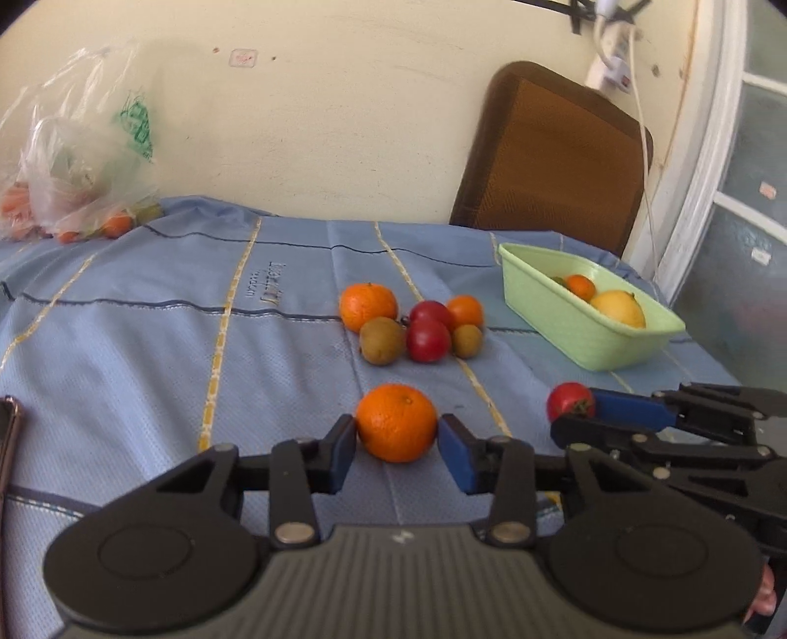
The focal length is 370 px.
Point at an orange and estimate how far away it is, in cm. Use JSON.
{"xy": [397, 422], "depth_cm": 14.4}
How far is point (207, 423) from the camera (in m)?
0.16
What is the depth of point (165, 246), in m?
0.31
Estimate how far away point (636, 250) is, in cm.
65.3
